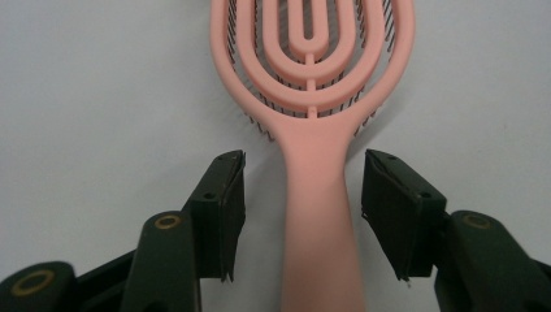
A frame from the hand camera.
<question>What's the distance from my viewpoint to the pink brush near column 315, row 122?
a) 5 centimeters b) 7 centimeters c) 14 centimeters d) 10 centimeters</question>
<answer>d) 10 centimeters</answer>
<question>What's the distance from my viewpoint to pixel column 520, row 138?
a) 12 centimeters b) 21 centimeters</question>
<answer>a) 12 centimeters</answer>
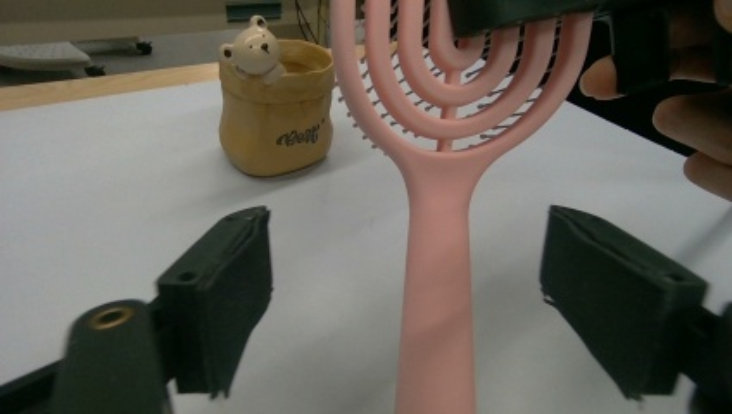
<question>What's the distance from my viewpoint to the pot near column 278, row 111?
a) 25 centimeters b) 42 centimeters c) 73 centimeters d) 125 centimeters</question>
<answer>a) 25 centimeters</answer>
<question>What's the distance from my viewpoint to the brush handle near column 437, row 292?
a) 6 centimeters b) 11 centimeters</question>
<answer>b) 11 centimeters</answer>
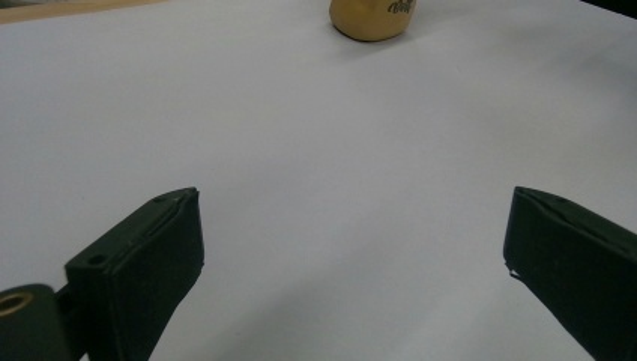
<question>What's the distance from my viewpoint to pixel column 206, row 223?
a) 16 centimeters b) 8 centimeters c) 2 centimeters d) 4 centimeters</question>
<answer>a) 16 centimeters</answer>
<question>What's the distance from my viewpoint to pixel column 313, row 331?
a) 13 centimeters b) 24 centimeters</question>
<answer>a) 13 centimeters</answer>
